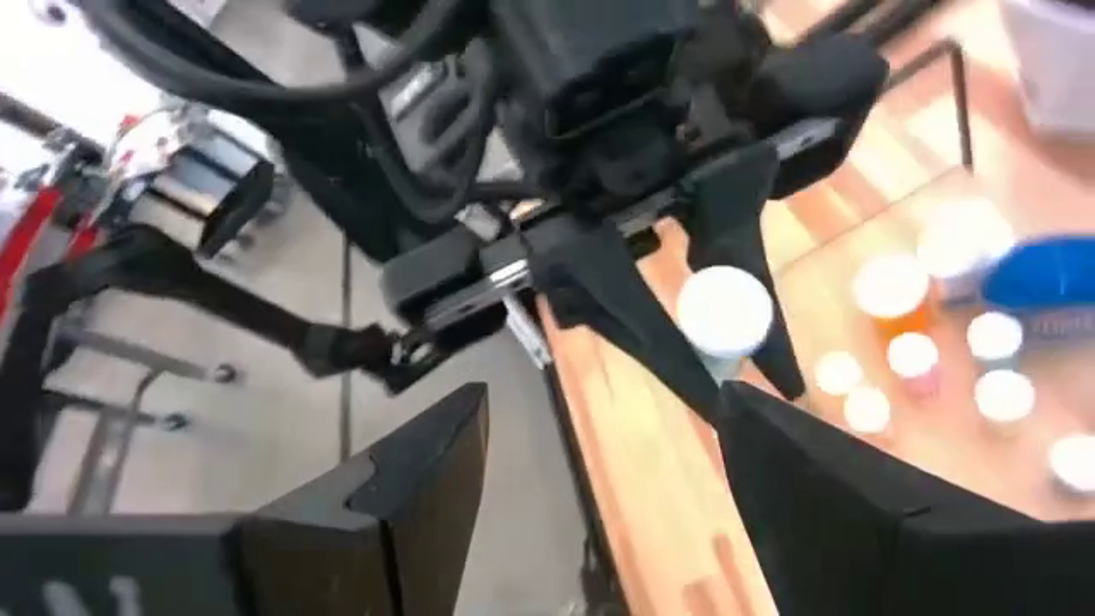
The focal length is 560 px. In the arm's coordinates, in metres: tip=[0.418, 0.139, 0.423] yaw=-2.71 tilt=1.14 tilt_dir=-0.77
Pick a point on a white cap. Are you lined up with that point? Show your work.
White cap: pixel (724, 313)
Going straight down, the gripper lands: below the image
Offset right in the image ≈ 0.013 m
Offset up in the image ≈ 0.043 m
Image right, in the arm's axes = (cos(yaw), sin(yaw)) = (cos(-2.71), sin(-2.71)) = (-0.908, -0.418)
Image up, in the arm's axes = (-sin(yaw), cos(yaw)) = (0.418, -0.908)
Move = offset right × image right + offset up × image up = 0.013 × (-0.908, -0.418) + 0.043 × (0.418, -0.908) = (0.006, -0.044) m
Goal = tip + move = (0.418, 0.139) + (0.006, -0.044) = (0.424, 0.095) m
Distance to move = √(0.006² + (-0.044)²) = 0.044 m
Lined up (within 0.02 m)? 0.044 ≥ 0.02, so no
